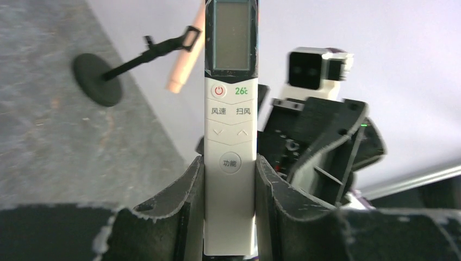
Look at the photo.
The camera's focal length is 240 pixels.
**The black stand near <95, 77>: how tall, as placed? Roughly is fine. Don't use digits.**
Nineteen centimetres.

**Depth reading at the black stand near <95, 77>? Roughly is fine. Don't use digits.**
Forty-seven centimetres.

